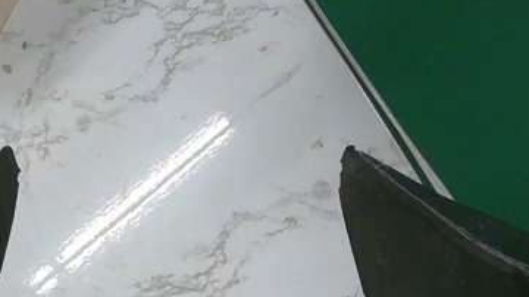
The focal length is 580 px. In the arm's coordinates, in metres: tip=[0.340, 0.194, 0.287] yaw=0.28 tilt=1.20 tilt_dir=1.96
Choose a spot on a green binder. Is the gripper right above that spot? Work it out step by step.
Green binder: pixel (485, 0)
Going straight down, the gripper lands at: (284, 237)
Error right in the picture ≈ 0.142 m
Error up in the picture ≈ 0.140 m
Picture right, in the arm's axes = (cos(yaw), sin(yaw)) = (cos(0.28), sin(0.28)) = (0.961, 0.276)
Picture up, in the arm's axes = (-sin(yaw), cos(yaw)) = (-0.276, 0.961)
Move = error right · picture right + error up · picture up = 0.142 · (0.961, 0.276) + 0.140 · (-0.276, 0.961) = (0.098, 0.174) m
Goal = tip + move = (0.340, 0.194) + (0.098, 0.174) = (0.438, 0.368) m
Distance to move = √(0.098² + 0.174²) = 0.200 m
Lined up (within 0.02 m)? 0.200 ≥ 0.02, so no
